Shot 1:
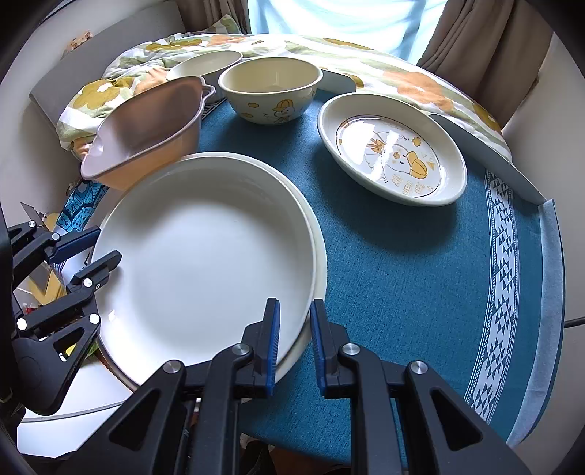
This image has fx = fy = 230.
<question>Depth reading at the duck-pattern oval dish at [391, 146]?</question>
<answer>~200 mm</answer>
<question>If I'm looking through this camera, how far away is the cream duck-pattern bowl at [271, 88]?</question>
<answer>~219 mm</answer>
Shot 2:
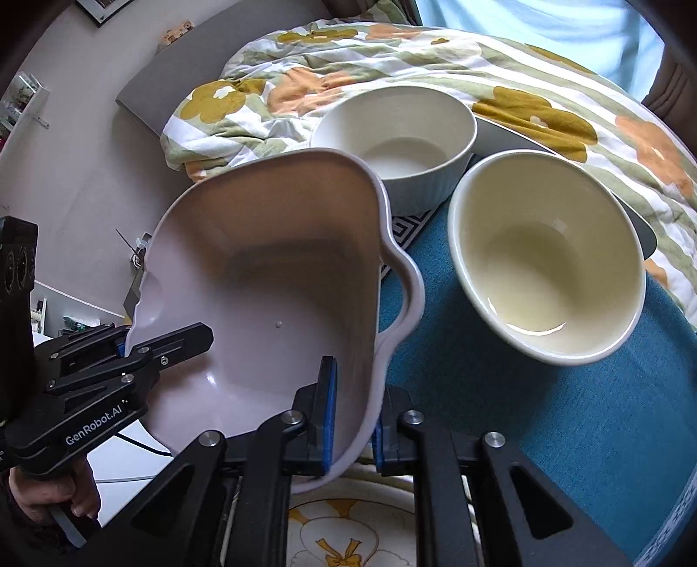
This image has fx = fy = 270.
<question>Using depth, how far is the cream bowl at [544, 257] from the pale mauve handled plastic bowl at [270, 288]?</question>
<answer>~166 mm</answer>
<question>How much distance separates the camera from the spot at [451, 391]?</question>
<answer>~133 mm</answer>
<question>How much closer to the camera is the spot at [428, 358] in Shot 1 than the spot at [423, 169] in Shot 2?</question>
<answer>39 mm</answer>
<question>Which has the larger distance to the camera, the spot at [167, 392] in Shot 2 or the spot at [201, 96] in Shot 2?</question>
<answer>the spot at [201, 96] in Shot 2</answer>
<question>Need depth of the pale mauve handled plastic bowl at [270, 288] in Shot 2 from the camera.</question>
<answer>~158 mm</answer>
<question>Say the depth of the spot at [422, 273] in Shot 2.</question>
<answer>~159 mm</answer>
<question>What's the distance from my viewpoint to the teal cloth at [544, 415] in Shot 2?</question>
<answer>~109 mm</answer>
